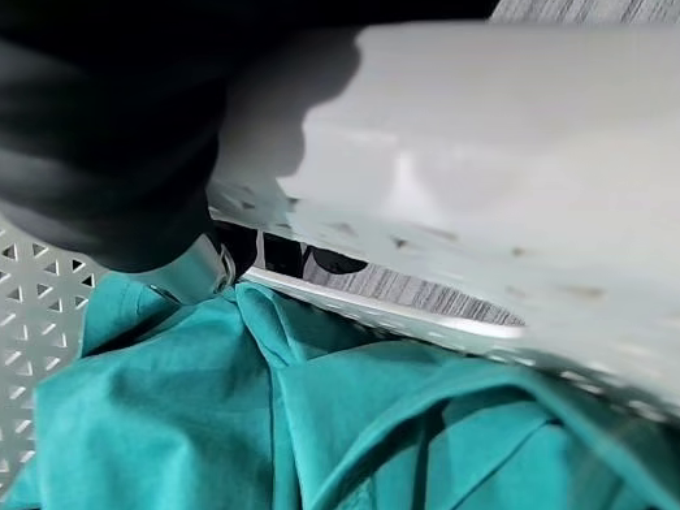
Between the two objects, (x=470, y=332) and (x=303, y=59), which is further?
(x=470, y=332)

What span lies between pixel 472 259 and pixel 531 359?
0.199 ft

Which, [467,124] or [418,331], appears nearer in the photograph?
[467,124]

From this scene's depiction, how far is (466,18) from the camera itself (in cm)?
7.7

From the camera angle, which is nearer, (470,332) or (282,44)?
(282,44)

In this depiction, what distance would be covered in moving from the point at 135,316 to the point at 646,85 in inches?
6.25

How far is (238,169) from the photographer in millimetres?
69

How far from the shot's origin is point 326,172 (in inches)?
2.50

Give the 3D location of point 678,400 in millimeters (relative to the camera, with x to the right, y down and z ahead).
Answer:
(70, 31, 91)

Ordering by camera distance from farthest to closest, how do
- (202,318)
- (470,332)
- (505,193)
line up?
(202,318) → (470,332) → (505,193)

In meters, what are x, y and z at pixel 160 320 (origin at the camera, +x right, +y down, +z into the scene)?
(-0.070, 0.026, 0.152)

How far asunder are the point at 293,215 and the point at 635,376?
75 mm

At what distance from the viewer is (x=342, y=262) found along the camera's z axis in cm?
11.4

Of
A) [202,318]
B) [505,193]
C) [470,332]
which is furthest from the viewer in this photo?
[202,318]

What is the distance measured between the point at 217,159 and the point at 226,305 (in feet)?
0.288

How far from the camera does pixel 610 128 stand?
5.1 cm

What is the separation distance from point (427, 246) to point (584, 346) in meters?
0.040

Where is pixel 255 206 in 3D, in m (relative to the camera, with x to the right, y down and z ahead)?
(-0.016, -0.009, 0.078)

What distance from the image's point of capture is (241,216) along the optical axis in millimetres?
86

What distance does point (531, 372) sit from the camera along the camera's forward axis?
122 millimetres

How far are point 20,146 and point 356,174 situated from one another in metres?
0.047

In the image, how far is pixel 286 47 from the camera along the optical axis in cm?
6.5

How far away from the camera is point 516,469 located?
0.130 m
